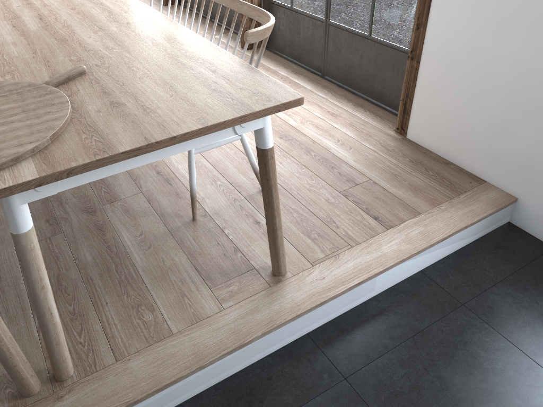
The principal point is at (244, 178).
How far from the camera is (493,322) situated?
1.77 metres

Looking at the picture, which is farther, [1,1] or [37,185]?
[1,1]

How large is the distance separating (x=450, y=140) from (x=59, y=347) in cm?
201

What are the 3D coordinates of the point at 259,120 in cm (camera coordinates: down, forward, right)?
(-18, 144, 5)

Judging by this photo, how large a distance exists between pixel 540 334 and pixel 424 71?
1321mm

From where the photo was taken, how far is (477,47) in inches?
82.8

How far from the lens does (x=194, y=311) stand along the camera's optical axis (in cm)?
169

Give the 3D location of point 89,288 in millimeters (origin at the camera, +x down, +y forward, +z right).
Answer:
(422, 1803, -594)

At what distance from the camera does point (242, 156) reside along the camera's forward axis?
101 inches

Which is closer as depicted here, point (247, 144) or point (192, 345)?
point (192, 345)

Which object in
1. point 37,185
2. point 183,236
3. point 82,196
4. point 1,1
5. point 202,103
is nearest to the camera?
point 37,185

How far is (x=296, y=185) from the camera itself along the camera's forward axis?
231 centimetres

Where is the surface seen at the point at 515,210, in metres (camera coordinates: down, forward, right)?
(0.15, 2.20, 1.27)

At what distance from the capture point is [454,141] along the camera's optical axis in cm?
238

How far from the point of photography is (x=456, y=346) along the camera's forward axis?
1.69 m

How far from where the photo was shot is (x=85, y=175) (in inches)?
48.5

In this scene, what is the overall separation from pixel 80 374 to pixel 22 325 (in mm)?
332

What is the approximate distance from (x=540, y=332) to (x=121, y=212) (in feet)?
5.83

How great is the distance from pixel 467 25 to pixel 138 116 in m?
1.60

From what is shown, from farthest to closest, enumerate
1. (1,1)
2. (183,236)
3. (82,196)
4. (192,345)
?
(1,1)
(82,196)
(183,236)
(192,345)

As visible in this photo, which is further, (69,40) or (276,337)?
(69,40)

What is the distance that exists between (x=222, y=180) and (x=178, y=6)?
136 inches

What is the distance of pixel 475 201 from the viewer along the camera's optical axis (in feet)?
7.07
